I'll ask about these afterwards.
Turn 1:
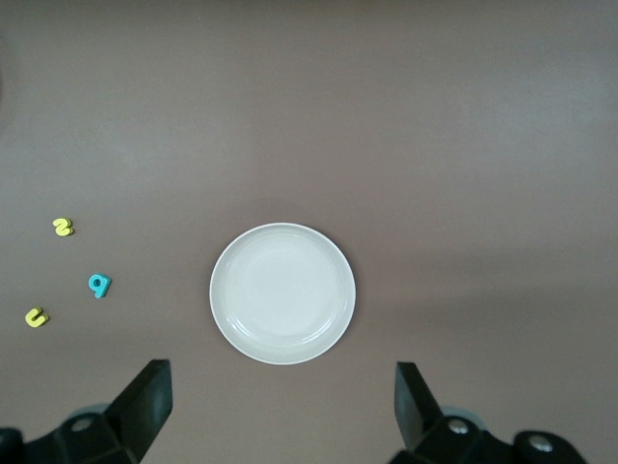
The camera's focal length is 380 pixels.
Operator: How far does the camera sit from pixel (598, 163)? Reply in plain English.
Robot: It's roughly 0.517 metres from the lens.
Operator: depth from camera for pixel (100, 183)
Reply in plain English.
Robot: It's 0.532 metres away.
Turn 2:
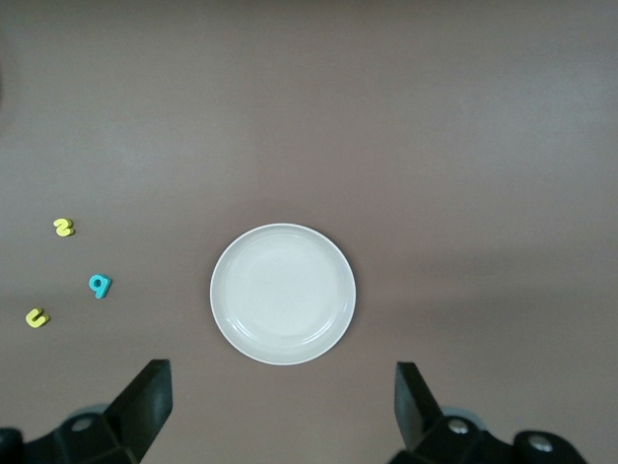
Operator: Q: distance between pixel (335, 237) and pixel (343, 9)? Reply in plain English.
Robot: Just about 0.306 metres.
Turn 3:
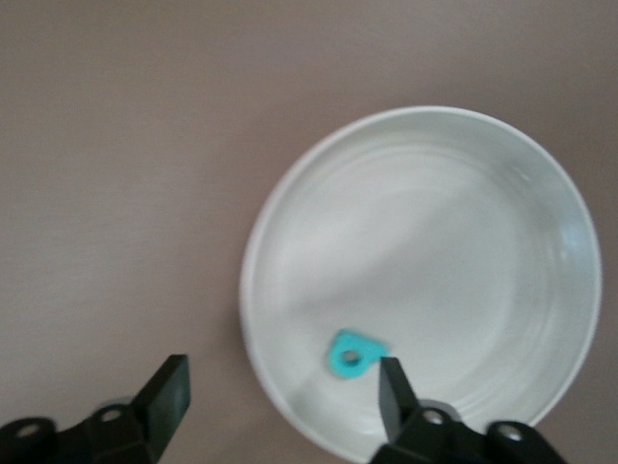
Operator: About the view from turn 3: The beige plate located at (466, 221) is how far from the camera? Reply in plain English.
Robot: It's roughly 0.222 metres from the lens.
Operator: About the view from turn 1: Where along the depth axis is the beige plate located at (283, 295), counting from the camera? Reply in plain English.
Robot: Approximately 0.539 metres.
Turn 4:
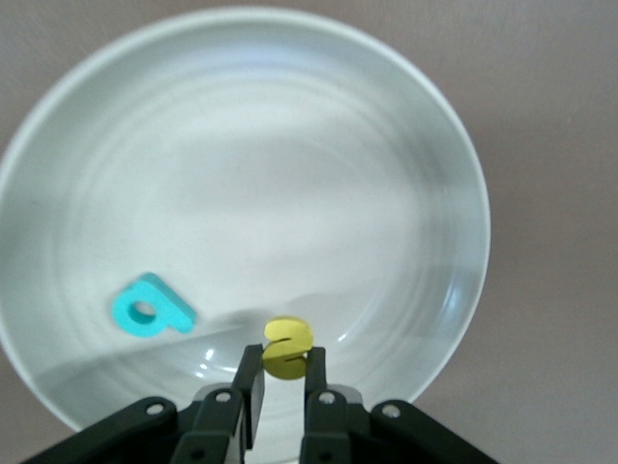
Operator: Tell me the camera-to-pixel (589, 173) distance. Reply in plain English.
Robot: 0.204 metres, roughly.
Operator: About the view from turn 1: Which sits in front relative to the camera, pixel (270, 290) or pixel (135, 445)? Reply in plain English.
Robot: Going with pixel (135, 445).
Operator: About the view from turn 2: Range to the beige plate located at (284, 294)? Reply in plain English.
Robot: That's 0.540 metres.
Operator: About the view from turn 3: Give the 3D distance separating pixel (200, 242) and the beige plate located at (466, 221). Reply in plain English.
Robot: roughly 0.154 metres
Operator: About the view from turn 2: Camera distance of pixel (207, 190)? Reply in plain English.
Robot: 0.531 metres from the camera.
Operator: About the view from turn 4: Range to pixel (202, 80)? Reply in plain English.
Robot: I'd estimate 0.140 metres.
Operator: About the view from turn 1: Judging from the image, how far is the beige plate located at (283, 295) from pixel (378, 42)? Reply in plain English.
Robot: Straight line: 0.367 metres.
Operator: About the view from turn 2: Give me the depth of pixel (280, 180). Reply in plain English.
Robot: I'd say 0.528 metres.
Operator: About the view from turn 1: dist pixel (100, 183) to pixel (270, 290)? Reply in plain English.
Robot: Around 0.281 metres.
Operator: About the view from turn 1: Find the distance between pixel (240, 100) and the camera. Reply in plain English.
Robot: The camera is 0.517 metres from pixel (240, 100).
